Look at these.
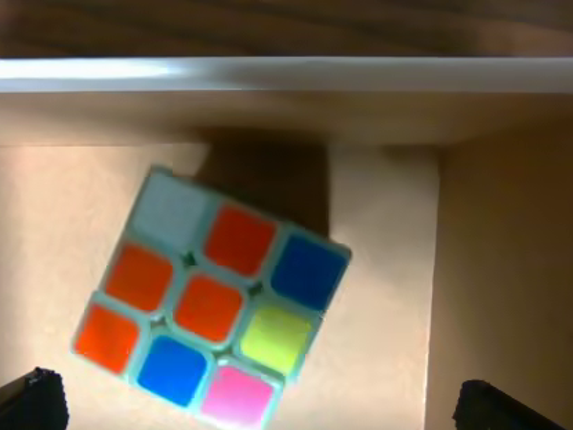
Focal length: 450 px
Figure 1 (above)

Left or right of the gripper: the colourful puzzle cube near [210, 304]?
left
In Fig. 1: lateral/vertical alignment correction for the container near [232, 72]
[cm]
left: 0.4, then up: 6.7
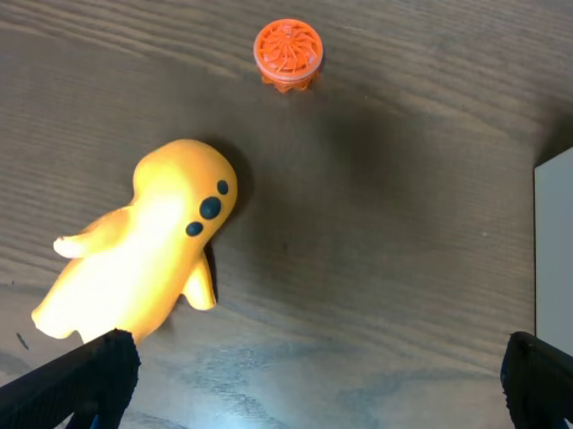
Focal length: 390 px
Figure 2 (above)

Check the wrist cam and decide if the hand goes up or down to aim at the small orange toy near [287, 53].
up
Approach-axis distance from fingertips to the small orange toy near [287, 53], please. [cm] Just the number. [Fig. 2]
23.9
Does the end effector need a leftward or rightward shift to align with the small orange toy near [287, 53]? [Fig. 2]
left
